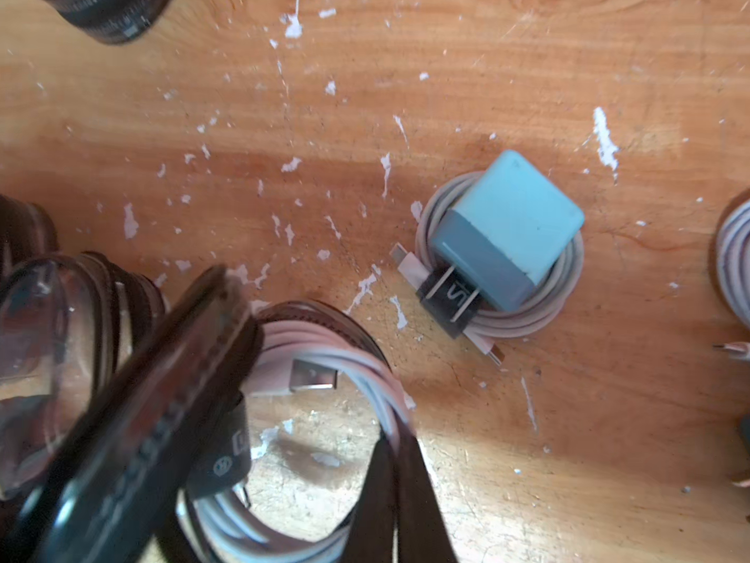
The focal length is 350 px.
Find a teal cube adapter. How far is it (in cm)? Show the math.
Pixel: (505, 231)
Edge pixels: (466, 278), (552, 184)
Span in the image = √((552 − 466)² + (278 − 184)²) = 127 px
Real span ≈ 4.6 cm
Depth = focal length × real span ÷ span in the image = 350 × 4.6 ÷ 127 = 12.7 cm
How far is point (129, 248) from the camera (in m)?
0.20
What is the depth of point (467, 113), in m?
0.18
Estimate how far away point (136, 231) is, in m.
0.20
